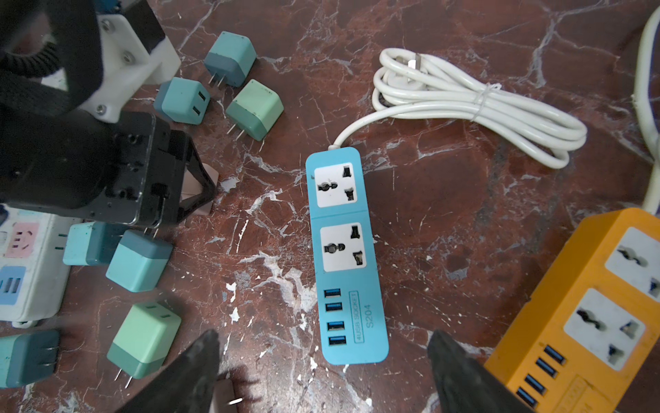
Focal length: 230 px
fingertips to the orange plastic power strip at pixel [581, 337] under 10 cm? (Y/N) N
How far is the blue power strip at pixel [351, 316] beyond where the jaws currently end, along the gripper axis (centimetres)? 6.0 cm
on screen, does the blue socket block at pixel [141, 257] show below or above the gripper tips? Above
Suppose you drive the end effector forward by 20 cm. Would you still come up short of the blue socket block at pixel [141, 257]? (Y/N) N
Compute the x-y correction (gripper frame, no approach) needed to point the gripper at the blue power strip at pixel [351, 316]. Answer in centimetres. Right: 2.1 cm, then down: 5.8 cm
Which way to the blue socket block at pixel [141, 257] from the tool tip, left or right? Left
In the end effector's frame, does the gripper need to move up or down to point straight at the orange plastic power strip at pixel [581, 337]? Down
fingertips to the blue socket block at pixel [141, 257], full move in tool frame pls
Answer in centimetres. Left: 17.2 cm, then down: 4.8 cm, then forward: 11.3 cm
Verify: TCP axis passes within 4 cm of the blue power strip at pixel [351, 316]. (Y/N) N
